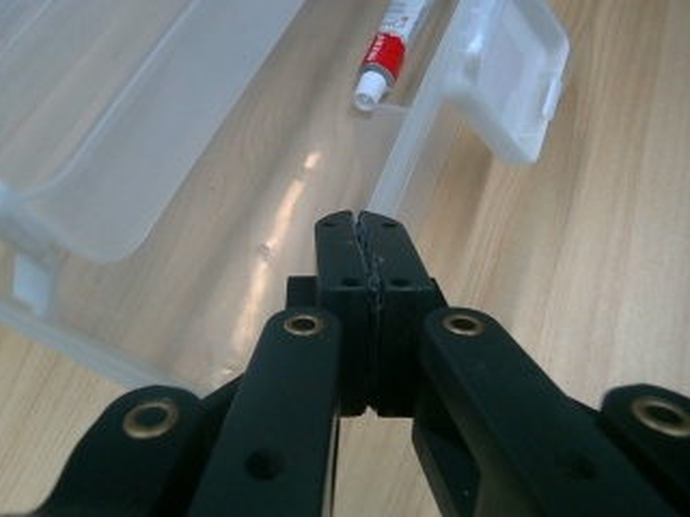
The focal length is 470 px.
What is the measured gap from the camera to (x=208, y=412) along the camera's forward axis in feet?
0.206

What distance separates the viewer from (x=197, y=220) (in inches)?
9.86

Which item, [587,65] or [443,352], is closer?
[443,352]

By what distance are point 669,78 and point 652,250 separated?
106 mm

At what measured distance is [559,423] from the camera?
0.185 feet

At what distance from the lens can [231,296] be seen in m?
0.229

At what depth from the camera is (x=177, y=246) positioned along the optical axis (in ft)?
0.803

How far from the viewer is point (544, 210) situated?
230 millimetres

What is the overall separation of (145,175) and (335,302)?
22.2cm

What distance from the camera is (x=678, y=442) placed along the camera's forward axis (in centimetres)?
5.6

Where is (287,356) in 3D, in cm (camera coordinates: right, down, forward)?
(-0.9, 1.5, 6.9)

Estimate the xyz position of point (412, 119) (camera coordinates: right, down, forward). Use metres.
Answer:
(0.020, -0.042, 0.142)

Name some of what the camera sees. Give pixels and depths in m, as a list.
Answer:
- red-and-white tube [389,44]: 0.261 m

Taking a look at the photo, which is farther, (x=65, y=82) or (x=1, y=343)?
(x=65, y=82)

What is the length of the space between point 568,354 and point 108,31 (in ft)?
1.181

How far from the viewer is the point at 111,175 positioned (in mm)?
271

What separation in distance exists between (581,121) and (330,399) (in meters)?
0.243

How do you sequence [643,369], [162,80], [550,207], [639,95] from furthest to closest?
[162,80] → [639,95] → [550,207] → [643,369]
